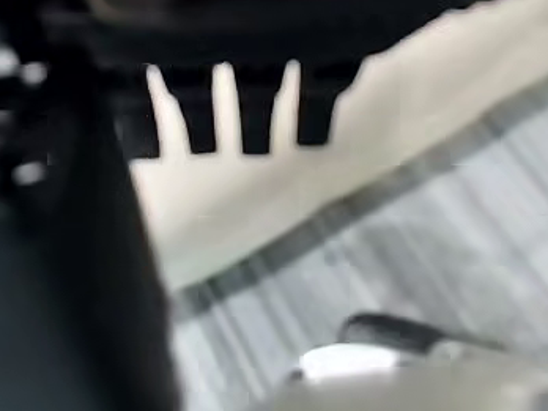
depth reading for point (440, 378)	7.7 centimetres.
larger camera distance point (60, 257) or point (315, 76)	Point (315, 76).
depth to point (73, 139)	6.1 centimetres.
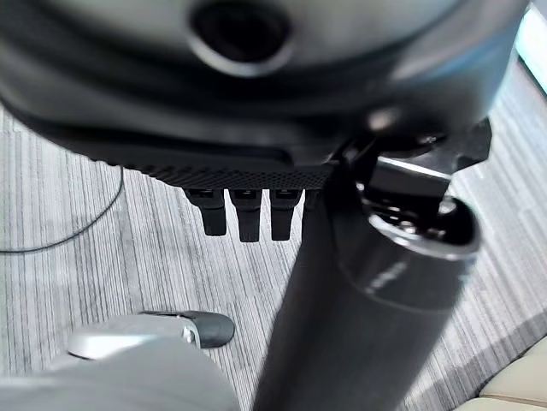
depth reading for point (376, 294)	6.1 centimetres.
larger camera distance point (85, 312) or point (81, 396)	Point (85, 312).
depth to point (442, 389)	57.7 centimetres.
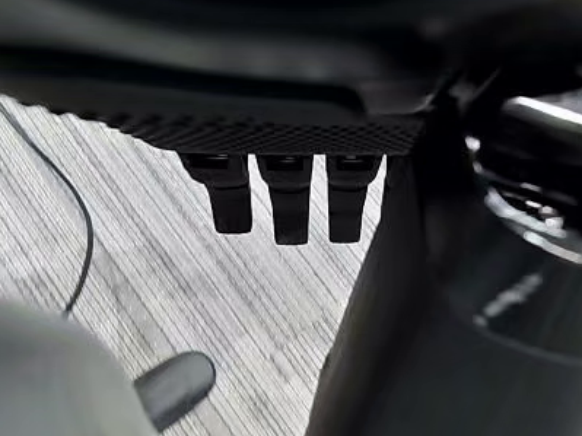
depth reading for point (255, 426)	62.4 centimetres.
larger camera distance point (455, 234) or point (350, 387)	Point (350, 387).
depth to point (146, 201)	70.3 centimetres.
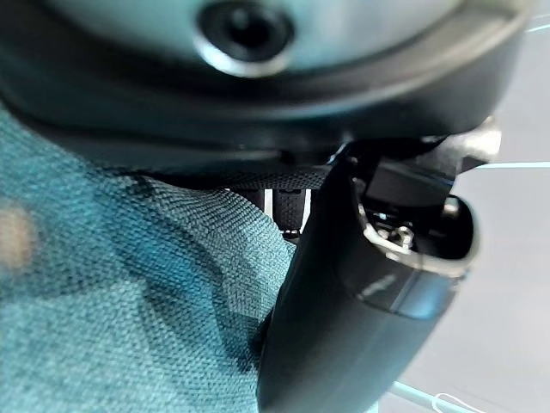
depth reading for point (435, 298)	6.1 centimetres.
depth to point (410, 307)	6.2 centimetres.
